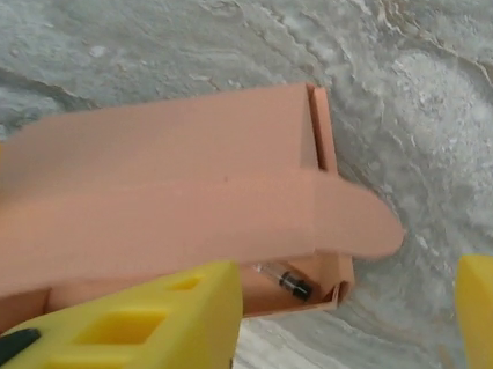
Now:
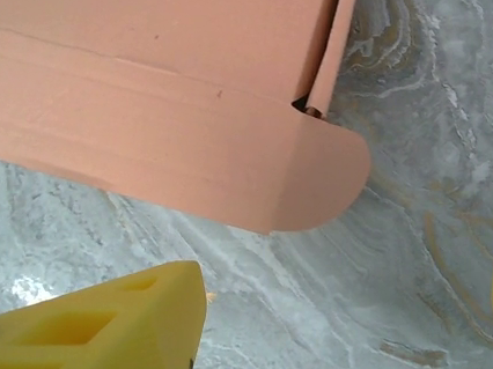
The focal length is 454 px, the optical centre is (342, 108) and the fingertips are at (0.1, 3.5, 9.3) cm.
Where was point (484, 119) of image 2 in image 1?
[452, 250]
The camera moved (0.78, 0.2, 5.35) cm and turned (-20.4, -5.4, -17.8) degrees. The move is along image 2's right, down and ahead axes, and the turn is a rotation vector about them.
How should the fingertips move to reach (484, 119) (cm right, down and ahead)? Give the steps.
In image 1: (452, 250)
Lens distortion: small
Without the rotation = (452, 250) rotated by (20.4, 5.4, 17.8) degrees = (467, 120)
Parallax in x = 467 - 484 = -17 px
Pixels from centre = 467 - 342 = 125 px
Depth = (focal length · move right - pixels from centre · move ahead) / parallax = (454 · 0.78 - 125 · 5.35) / (-17) = (354.12 - 668.75) / (-17) = -314.63 / (-17) = 18.5 cm
Right of the camera = (x - centre x) · depth / focal length = (484 - 342) · 18.5 / 454 = 5.8 cm
Down from the camera = (y - centre y) · depth / focal length = (119 - 108) · 18.5 / 454 = 0.4 cm
Offset = (right, down, depth) - fingertips = (5.8, 0.4, 18.5) - (0.1, 3.5, 9.3) = (5.7, -3.1, 9.2) cm
Between the fingers? no
